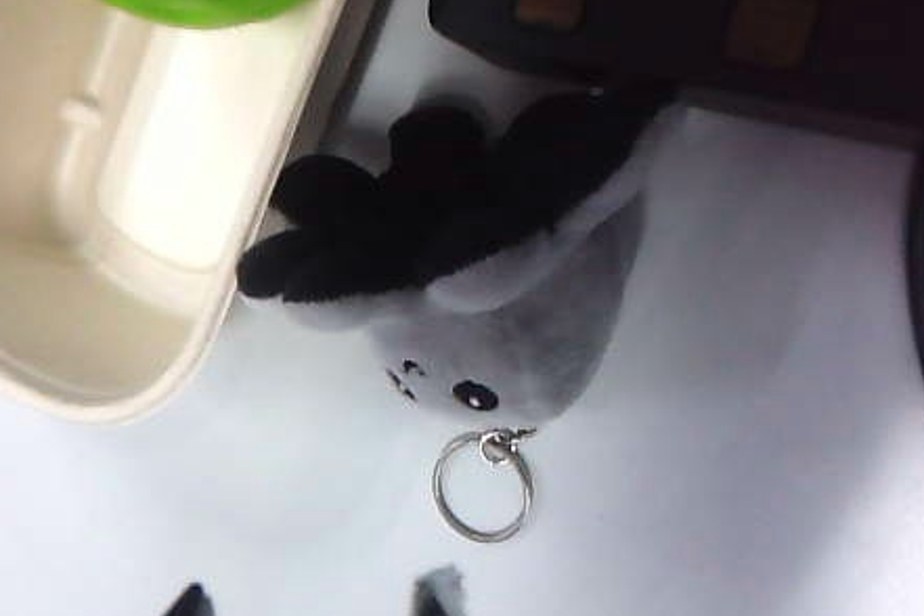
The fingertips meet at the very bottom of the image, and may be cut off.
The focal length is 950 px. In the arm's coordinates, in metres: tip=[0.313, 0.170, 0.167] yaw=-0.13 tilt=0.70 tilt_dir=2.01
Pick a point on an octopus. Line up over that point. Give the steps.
Octopus: at (522, 309)
Where the gripper would land: (608, 399)
Offset right in the image: about -0.003 m
Offset up in the image: about 0.024 m
Image right, in the arm's axes = (cos(yaw), sin(yaw)) = (cos(-0.13), sin(-0.13)) = (0.992, -0.130)
Image up, in the arm's axes = (-sin(yaw), cos(yaw)) = (0.130, 0.992)
Move = offset right * image right + offset up * image up = -0.003 * (0.992, -0.130) + 0.024 * (0.130, 0.992) = (0.000, 0.024) m
Goal = tip + move = (0.313, 0.170) + (0.000, 0.024) = (0.313, 0.194) m
Distance to move = sqrt(0.000^2 + 0.024^2) = 0.024 m
Already lined up (within 0.02 m)? 0.024 >= 0.02, so no
